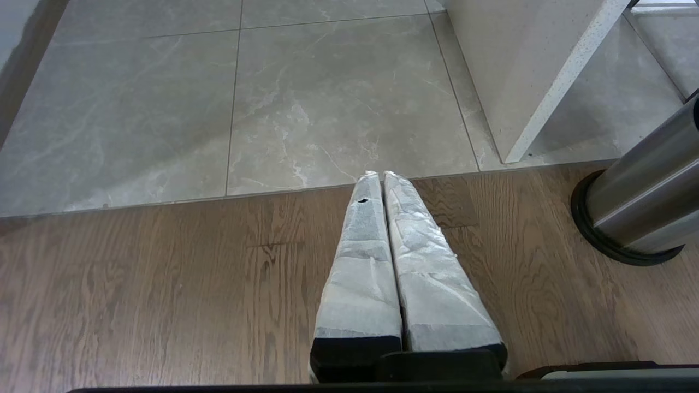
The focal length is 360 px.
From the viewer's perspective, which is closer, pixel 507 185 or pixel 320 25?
pixel 507 185

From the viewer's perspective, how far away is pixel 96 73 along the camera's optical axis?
1039mm

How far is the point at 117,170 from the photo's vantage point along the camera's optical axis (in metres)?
0.877

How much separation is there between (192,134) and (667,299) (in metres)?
1.125

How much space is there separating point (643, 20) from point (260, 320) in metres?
1.398

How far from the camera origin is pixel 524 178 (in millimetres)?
842

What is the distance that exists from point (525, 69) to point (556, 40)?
108 millimetres

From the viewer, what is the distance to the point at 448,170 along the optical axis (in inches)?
33.73

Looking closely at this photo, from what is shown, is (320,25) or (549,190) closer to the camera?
(549,190)

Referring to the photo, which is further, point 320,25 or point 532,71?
point 320,25

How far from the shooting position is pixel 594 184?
0.764 metres

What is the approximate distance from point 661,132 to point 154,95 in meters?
1.154

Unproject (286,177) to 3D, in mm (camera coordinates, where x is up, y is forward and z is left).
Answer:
(62, 857, 151)

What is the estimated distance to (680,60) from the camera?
39.65 inches

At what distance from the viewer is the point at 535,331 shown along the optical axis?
68.2 centimetres

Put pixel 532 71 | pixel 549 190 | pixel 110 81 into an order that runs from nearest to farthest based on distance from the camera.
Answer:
pixel 532 71 → pixel 549 190 → pixel 110 81

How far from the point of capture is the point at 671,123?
0.566 meters

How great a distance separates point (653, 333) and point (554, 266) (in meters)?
0.202

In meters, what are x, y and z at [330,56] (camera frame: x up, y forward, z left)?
(0.434, 1.056, 0.056)

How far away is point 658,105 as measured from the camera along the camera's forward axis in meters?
0.938

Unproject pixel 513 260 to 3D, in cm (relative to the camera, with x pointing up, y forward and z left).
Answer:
(-12.0, 74.8, -34.3)

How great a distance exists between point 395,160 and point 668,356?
2.134ft

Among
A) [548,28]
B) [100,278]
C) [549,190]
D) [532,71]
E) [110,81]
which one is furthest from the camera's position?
[110,81]
